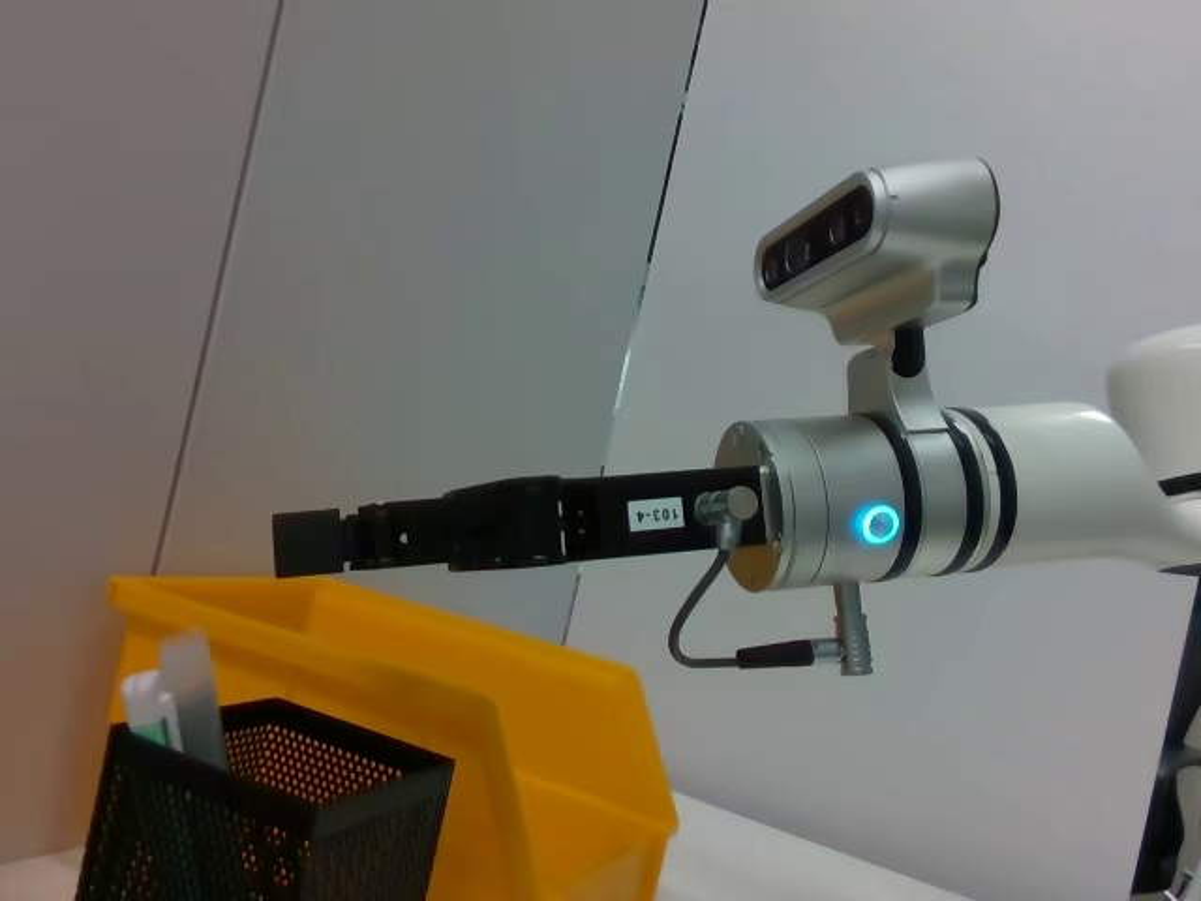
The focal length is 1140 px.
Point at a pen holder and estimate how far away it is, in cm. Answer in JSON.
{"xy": [327, 808], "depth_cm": 29.1}
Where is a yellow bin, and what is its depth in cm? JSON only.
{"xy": [560, 815], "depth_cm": 51.4}
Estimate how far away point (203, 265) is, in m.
0.49
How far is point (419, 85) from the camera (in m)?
0.60
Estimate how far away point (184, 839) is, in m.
0.30
